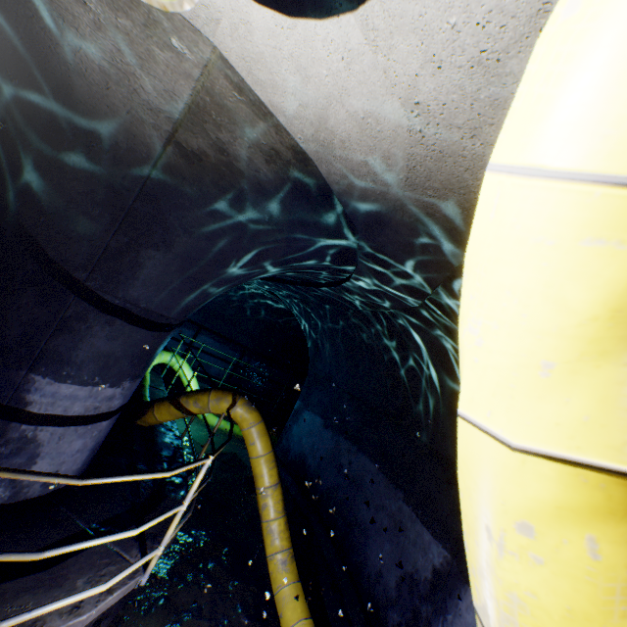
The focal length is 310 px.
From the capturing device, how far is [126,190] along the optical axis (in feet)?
8.38

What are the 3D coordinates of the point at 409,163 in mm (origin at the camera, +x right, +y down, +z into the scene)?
(503, -784, 1634)

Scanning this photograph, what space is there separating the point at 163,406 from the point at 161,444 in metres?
0.85

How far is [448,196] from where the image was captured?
5.66 feet

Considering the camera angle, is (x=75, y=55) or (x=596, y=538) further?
(x=75, y=55)

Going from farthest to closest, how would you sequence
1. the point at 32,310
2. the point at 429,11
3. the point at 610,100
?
the point at 32,310 > the point at 429,11 > the point at 610,100

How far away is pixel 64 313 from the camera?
2.87 m

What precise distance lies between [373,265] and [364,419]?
4633 millimetres

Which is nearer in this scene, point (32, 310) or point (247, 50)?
point (247, 50)

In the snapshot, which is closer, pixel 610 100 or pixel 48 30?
pixel 610 100

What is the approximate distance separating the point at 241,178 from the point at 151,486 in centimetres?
427

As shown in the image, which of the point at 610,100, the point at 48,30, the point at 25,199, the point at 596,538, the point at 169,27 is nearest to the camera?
the point at 610,100

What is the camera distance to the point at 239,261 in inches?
138

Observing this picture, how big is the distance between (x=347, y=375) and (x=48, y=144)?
6735 millimetres

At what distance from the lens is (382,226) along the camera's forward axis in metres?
2.41

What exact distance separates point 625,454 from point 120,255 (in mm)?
3359

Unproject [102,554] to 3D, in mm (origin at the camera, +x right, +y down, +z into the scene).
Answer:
(-2040, 2324, 3029)

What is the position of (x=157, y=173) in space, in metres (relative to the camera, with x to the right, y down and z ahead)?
(-1.23, -1.10, 2.47)

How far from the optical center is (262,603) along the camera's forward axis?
424 cm

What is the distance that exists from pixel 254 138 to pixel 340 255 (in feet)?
5.53

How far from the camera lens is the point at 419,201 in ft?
6.20

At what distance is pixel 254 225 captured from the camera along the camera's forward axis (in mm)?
2992

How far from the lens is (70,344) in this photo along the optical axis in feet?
9.72
